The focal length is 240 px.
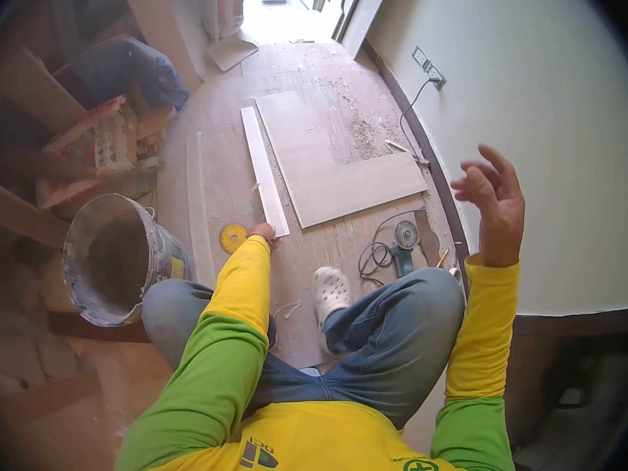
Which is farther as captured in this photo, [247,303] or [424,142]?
[424,142]

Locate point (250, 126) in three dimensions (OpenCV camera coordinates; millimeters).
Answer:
(-236, -413, 833)

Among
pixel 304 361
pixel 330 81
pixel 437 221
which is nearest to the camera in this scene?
pixel 304 361

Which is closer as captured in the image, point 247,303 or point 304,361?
point 247,303

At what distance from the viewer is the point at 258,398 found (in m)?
0.31

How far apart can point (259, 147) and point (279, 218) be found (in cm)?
28.5

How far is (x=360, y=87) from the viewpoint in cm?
102.0

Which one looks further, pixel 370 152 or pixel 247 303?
pixel 370 152

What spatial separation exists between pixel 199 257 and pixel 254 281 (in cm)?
43.9

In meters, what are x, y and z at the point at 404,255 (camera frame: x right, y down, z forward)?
(0.301, 0.065, 0.767)

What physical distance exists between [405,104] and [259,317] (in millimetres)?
1139

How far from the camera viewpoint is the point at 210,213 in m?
0.76

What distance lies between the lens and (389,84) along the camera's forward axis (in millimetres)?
1076

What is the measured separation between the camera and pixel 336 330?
591 millimetres

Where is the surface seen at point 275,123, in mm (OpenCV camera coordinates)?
(-148, -446, 883)

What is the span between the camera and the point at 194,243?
0.73m

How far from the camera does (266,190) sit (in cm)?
70.7

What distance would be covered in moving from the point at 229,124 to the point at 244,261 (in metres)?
0.68

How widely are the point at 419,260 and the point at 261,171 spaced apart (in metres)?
0.64

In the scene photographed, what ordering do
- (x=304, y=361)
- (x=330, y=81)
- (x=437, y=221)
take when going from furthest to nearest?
(x=330, y=81) > (x=437, y=221) > (x=304, y=361)

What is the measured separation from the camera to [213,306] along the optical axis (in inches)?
12.27

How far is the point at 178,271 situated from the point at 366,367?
52.0 cm

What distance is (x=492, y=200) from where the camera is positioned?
0.20 m
